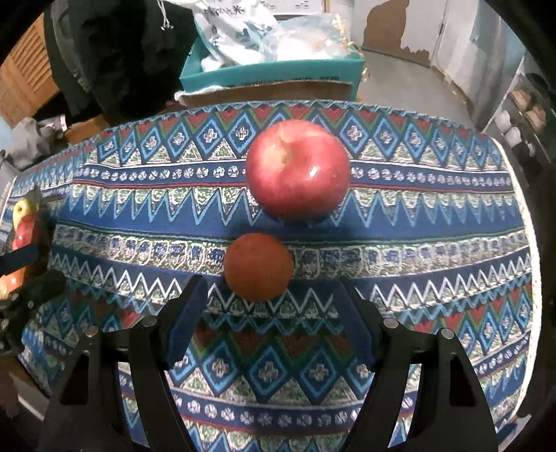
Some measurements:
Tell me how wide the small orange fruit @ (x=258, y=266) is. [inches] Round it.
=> ~2 inches
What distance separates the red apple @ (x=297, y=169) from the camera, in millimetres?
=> ~121 millimetres
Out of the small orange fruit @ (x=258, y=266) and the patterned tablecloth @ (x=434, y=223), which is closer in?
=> the small orange fruit
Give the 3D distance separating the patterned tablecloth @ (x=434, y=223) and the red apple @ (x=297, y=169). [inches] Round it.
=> ~6 inches
